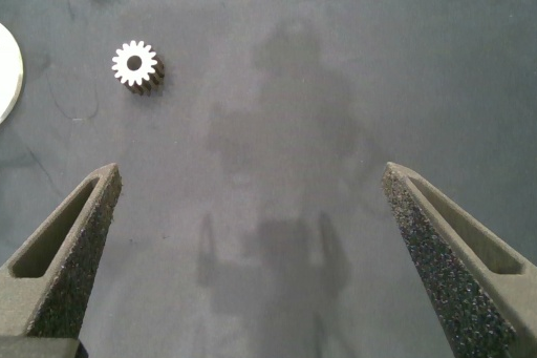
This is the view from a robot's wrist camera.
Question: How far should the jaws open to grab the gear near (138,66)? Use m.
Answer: Probably around 0.040 m.

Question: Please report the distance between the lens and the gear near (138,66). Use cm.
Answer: The gear near (138,66) sits about 31.6 cm away.

